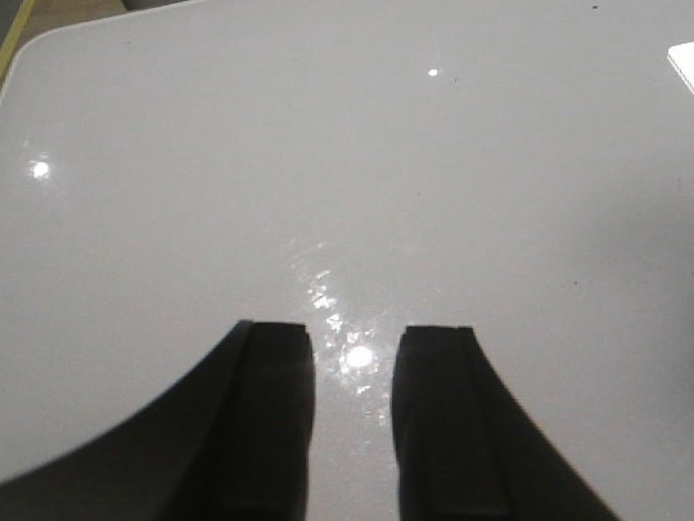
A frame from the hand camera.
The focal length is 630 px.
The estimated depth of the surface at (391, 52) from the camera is 608 millimetres.
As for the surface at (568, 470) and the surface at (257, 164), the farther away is the surface at (257, 164).
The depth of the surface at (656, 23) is 563 millimetres.
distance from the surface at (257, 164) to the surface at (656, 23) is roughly 383 millimetres
